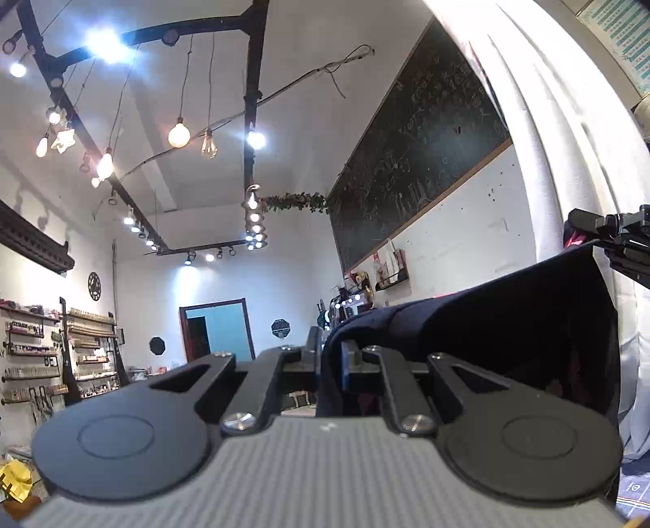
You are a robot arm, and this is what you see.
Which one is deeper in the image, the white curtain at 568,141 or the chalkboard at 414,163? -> the chalkboard
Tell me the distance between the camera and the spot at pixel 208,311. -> 4.90 metres
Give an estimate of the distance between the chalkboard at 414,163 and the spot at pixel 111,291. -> 5.15 metres
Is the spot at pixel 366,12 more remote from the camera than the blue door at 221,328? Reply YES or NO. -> NO
